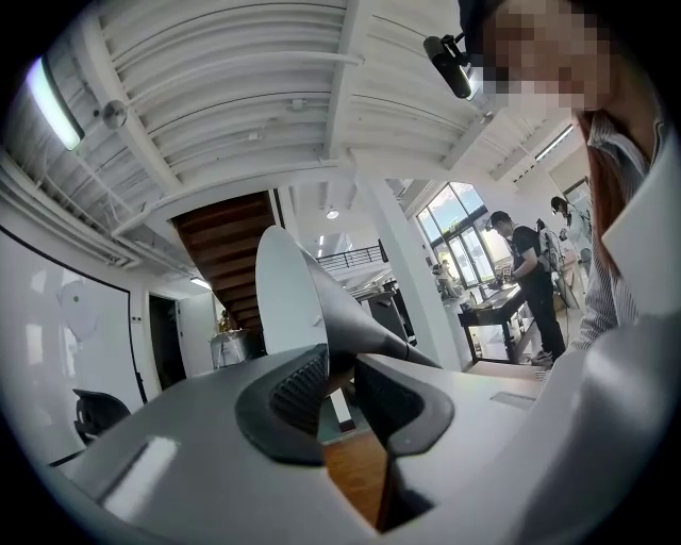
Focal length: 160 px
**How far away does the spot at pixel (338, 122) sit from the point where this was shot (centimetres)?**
109.3 cm.

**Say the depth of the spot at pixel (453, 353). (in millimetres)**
I'd estimate 1093 mm.

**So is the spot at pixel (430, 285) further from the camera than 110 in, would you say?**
Nope.

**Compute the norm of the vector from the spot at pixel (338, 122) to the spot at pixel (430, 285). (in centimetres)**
Somewhere around 160.8 cm.

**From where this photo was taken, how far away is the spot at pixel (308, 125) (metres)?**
Estimated at 1.193 m.

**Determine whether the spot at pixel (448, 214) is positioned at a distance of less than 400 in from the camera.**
Yep.

